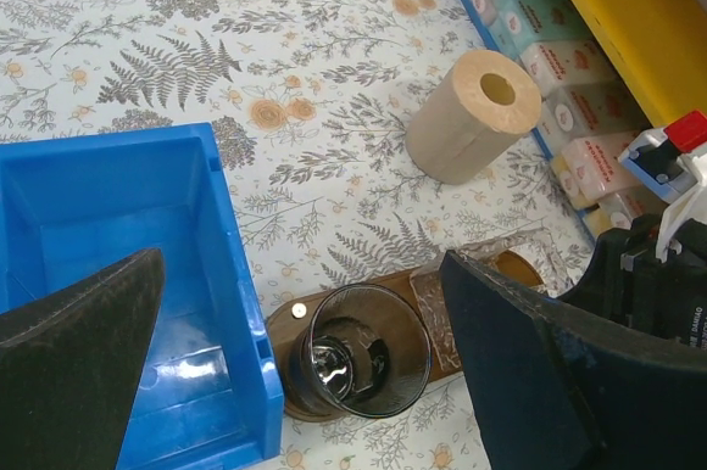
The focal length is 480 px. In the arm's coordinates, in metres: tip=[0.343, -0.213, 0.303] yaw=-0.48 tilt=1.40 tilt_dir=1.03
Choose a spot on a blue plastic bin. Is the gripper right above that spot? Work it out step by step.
Blue plastic bin: at (71, 206)
Where the gripper would land: (200, 389)
Gap right in the image ≈ -0.122 m
Gap up in the image ≈ 0.127 m
Image right, in the arm's axes = (cos(yaw), sin(yaw)) = (cos(-0.48), sin(-0.48)) = (0.887, -0.462)
Image up, in the arm's axes = (-sin(yaw), cos(yaw)) = (0.462, 0.887)
Move = gap right × image right + gap up × image up = -0.122 × (0.887, -0.462) + 0.127 × (0.462, 0.887) = (-0.050, 0.169) m
Target = tip + move = (0.343, -0.213) + (-0.050, 0.169) = (0.293, -0.044) m
Length of the move = √((-0.050)² + 0.169²) = 0.176 m
Lined up (within 0.02 m)? 0.176 ≥ 0.02, so no
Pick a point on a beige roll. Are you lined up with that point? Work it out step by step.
Beige roll: at (485, 104)
Where the gripper would land: (200, 389)
Gap right in the image ≈ 0.232 m
Gap up in the image ≈ 0.255 m
Image right, in the arm's axes = (cos(yaw), sin(yaw)) = (cos(-0.48), sin(-0.48)) = (0.887, -0.462)
Image up, in the arm's axes = (-sin(yaw), cos(yaw)) = (0.462, 0.887)
Move = gap right × image right + gap up × image up = 0.232 × (0.887, -0.462) + 0.255 × (0.462, 0.887) = (0.324, 0.119) m
Target = tip + move = (0.343, -0.213) + (0.324, 0.119) = (0.667, -0.094) m
Length of the move = √(0.324² + 0.119²) = 0.345 m
Lined up (within 0.02 m)? 0.345 ≥ 0.02, so no
